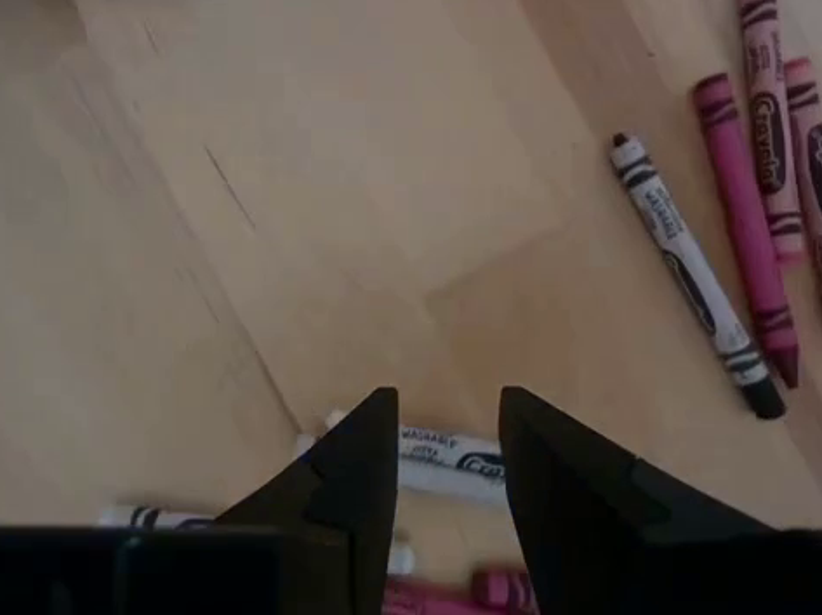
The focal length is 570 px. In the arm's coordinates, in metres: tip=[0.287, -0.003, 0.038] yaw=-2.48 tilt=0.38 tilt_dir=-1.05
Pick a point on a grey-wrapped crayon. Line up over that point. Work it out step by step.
Grey-wrapped crayon: at (435, 462)
Where the gripper would land: (429, 375)
Error right in the picture ~ 0.000 m
Error up in the picture ~ -0.023 m
Picture right, in the arm's axes = (cos(yaw), sin(yaw)) = (cos(-2.48), sin(-2.48)) = (-0.789, -0.614)
Picture up, in the arm's axes = (-sin(yaw), cos(yaw)) = (0.614, -0.789)
Move = error right * picture right + error up * picture up = 0.000 * (-0.789, -0.614) + (-0.023) * (0.614, -0.789) = (-0.014, 0.018) m
New position = tip + move = (0.287, -0.003) + (-0.014, 0.018) = (0.273, 0.015) m
Distance to move = sqrt((-0.014)**2 + 0.018**2) = 0.023 m
Already lined up (within 0.02 m)? 0.023 >= 0.02, so no
